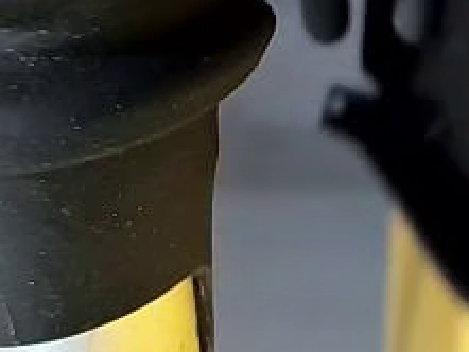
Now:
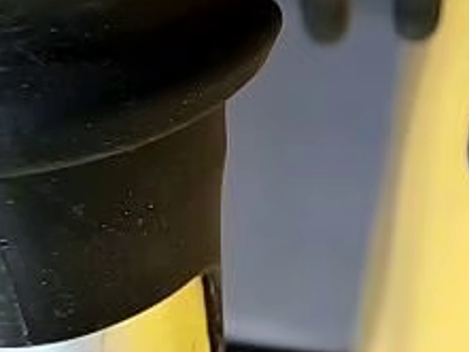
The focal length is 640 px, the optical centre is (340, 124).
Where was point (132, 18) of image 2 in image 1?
on the gripper
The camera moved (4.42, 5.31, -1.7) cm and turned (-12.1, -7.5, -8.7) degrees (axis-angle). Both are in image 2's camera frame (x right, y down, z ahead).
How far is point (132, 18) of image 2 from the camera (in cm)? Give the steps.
Same point in image 1: it moves with the camera, so can't triangulate
Depth by eye ~ 6.2 cm
